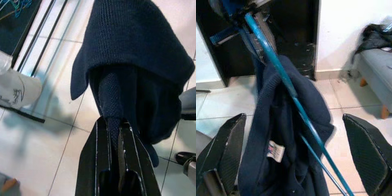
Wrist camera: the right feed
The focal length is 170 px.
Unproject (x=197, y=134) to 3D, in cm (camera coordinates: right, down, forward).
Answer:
(-25.2, 9.7, 41.2)

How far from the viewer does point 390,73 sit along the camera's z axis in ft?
3.084

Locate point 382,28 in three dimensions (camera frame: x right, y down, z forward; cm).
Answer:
(56.3, -44.3, 108.8)

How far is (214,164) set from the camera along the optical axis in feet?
0.217

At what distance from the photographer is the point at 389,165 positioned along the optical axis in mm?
71

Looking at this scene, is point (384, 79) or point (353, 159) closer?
point (353, 159)

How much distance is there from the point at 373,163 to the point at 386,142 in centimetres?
1.2

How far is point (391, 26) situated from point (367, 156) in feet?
4.053

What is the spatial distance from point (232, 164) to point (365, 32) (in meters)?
1.266

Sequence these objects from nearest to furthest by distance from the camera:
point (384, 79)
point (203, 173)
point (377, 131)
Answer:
point (203, 173)
point (377, 131)
point (384, 79)

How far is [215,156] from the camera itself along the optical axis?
7.0cm

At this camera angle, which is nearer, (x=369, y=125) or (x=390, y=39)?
(x=369, y=125)

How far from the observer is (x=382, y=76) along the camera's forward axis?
38.07 inches

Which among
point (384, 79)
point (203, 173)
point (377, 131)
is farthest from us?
point (384, 79)

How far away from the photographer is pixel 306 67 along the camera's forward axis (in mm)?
963

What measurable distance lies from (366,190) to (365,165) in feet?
0.040

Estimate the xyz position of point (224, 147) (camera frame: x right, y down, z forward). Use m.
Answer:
(-0.033, 0.023, 0.074)

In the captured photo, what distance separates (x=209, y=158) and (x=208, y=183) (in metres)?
0.010

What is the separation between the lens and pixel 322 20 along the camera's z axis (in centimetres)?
110.4

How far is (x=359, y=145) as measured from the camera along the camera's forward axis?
94mm

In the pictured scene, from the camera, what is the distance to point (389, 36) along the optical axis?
3.513 feet

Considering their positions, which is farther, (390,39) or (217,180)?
(390,39)

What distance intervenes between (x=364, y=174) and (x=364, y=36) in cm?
125.4
